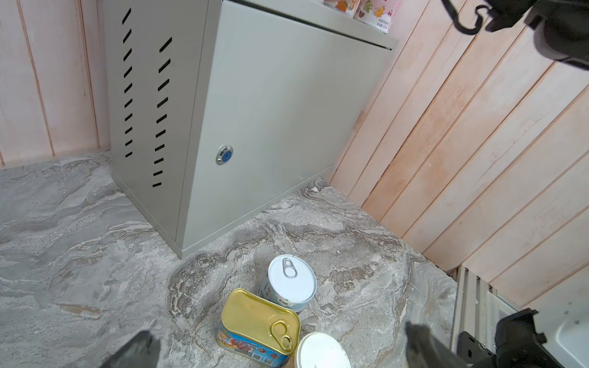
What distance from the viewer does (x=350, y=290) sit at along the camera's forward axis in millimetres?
473

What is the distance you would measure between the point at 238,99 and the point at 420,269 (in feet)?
1.771

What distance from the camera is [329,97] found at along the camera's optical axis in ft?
1.612

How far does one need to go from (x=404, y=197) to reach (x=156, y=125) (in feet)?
2.067

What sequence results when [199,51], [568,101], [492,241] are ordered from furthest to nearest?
[492,241]
[568,101]
[199,51]

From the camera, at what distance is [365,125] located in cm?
72.7

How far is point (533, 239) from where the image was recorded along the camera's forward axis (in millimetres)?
593

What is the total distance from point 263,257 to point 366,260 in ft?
0.769

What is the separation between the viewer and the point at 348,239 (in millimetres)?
579

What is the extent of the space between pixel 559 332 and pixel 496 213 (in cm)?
35.1

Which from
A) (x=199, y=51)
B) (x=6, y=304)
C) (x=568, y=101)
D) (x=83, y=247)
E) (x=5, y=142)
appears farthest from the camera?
(x=568, y=101)

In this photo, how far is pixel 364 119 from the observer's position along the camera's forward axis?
28.55 inches

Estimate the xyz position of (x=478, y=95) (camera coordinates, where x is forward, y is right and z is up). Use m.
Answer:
(0.584, 0.394, 0.176)

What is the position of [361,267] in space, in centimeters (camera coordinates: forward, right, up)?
(52.8, 13.5, -16.2)

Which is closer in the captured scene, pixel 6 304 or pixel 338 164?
pixel 6 304

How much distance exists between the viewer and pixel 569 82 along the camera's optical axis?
1.671ft

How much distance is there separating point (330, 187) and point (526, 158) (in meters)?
0.419

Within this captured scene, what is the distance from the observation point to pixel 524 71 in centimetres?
53.7

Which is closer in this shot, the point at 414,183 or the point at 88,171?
the point at 88,171

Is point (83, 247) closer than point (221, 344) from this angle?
No

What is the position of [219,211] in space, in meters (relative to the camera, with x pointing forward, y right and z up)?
(0.398, -0.121, -0.042)

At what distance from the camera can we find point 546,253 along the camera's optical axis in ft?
1.925

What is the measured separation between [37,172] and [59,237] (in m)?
0.144
